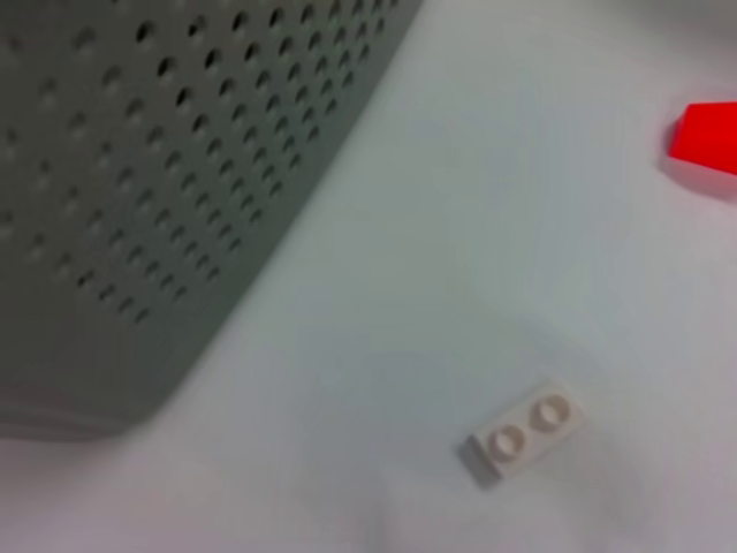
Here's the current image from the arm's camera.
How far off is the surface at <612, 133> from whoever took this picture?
Estimated at 24 cm.
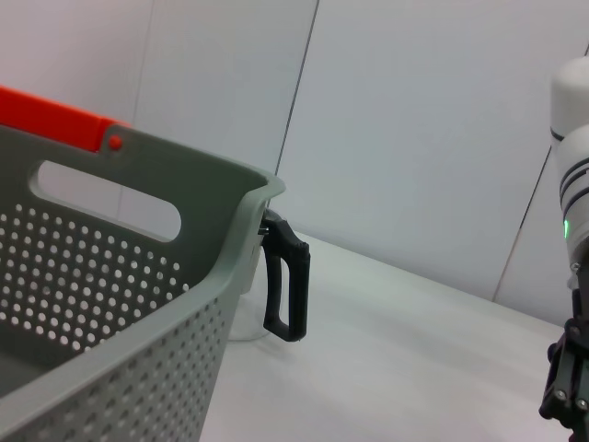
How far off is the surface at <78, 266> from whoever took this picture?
Estimated at 38 cm.
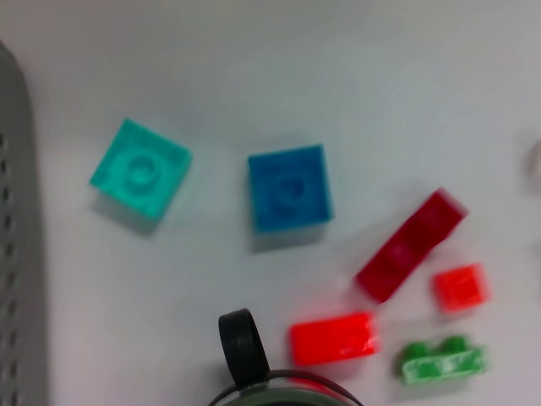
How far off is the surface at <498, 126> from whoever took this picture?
Estimated at 22 cm.
